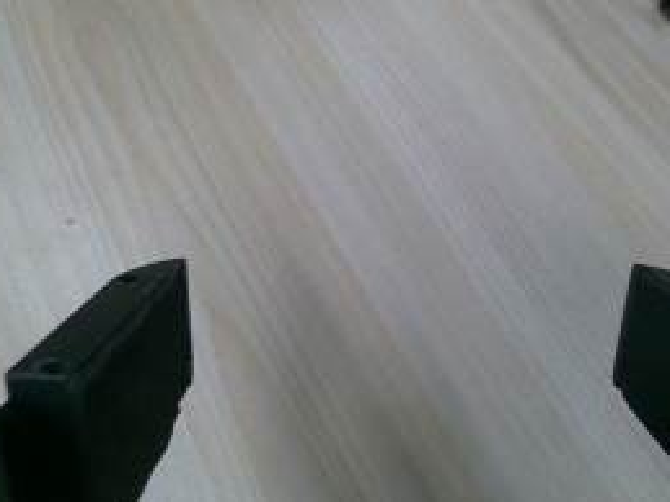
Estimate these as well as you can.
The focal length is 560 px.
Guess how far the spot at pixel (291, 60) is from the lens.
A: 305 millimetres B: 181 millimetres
B
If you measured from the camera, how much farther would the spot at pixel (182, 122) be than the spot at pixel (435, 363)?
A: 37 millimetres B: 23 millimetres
B
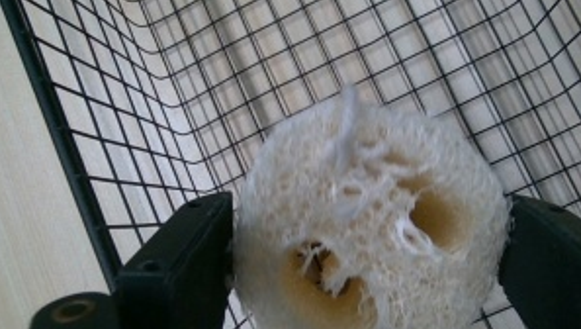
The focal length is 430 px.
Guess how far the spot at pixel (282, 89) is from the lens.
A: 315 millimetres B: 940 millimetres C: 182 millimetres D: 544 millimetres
C
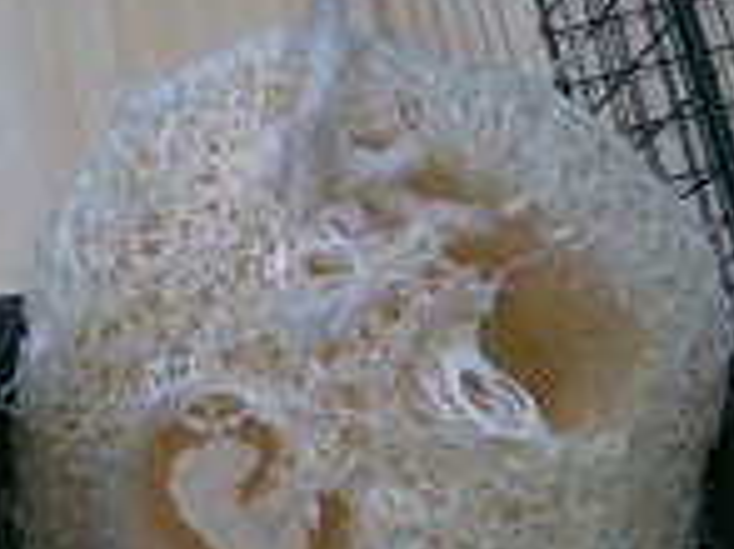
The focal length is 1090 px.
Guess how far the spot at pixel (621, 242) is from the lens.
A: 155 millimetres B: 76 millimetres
B
